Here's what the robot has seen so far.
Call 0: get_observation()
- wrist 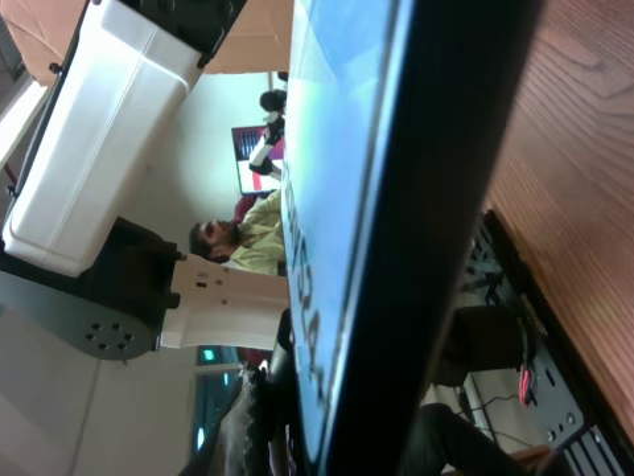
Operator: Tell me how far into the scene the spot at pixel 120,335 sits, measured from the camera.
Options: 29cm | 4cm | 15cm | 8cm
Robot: 29cm
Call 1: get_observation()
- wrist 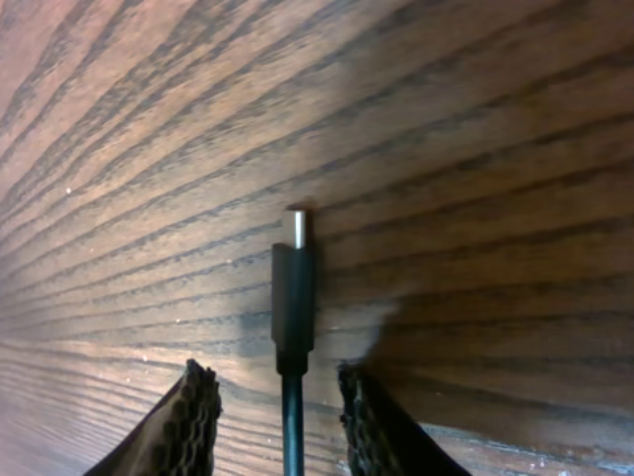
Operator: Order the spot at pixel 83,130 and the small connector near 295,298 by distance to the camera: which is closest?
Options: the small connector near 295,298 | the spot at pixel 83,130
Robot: the small connector near 295,298
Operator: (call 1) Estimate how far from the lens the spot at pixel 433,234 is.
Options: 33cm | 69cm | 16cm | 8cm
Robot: 8cm
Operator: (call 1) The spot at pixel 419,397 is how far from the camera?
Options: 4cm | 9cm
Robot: 9cm
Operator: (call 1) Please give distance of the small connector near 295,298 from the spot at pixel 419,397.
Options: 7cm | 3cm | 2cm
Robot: 3cm
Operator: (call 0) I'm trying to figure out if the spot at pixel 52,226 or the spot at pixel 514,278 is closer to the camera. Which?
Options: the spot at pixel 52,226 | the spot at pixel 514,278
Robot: the spot at pixel 52,226
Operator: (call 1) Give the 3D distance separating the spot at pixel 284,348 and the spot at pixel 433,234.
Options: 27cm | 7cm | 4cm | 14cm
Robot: 4cm
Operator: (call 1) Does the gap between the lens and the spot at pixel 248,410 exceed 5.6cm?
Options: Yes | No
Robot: Yes
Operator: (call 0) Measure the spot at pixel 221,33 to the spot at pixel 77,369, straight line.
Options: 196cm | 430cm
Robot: 430cm
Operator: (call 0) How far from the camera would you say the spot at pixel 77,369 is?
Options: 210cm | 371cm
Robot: 371cm
